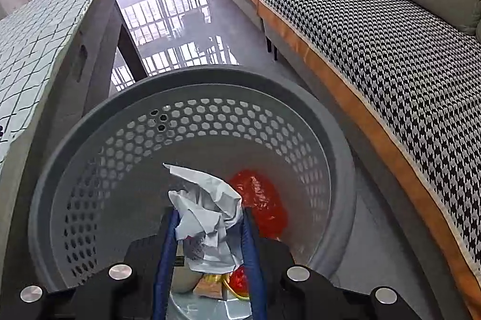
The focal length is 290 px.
The red plastic bag near x=254, y=188 is staying where it is; to get the paper near x=210, y=207 there, must it go farther from the camera or closer to it?
Farther
Quick check: is the paper near x=210, y=207 more than 1 centimetre wide? Return a boolean.
True
